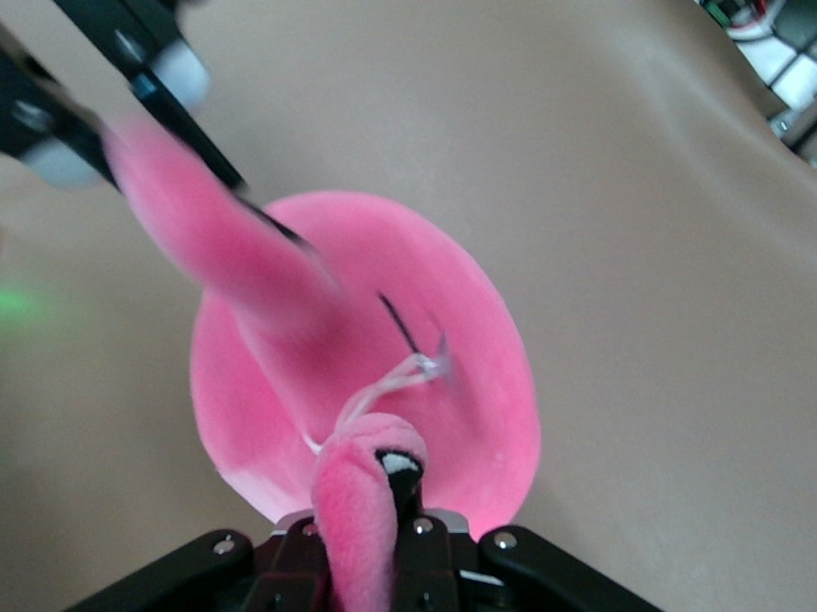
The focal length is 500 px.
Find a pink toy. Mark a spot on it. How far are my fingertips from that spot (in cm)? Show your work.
Where the fingertips would meet: pixel (379, 487), depth ≈ 16.4 cm
Pink toy: pixel (299, 338), depth ≈ 17.7 cm
Ahead = object depth − fingertip depth = 17.7 − 16.4 = 1.3 cm
Right of the fingertips ≈ -2.9 cm
Down from the fingertips ≈ -4.9 cm
Total distance = √(ahead² + right² + down²) = √(1.3² + (-2.9)² + (-4.9)²) = 5.8 cm
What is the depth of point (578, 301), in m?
0.511
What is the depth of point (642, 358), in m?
0.484
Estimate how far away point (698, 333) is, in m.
0.477
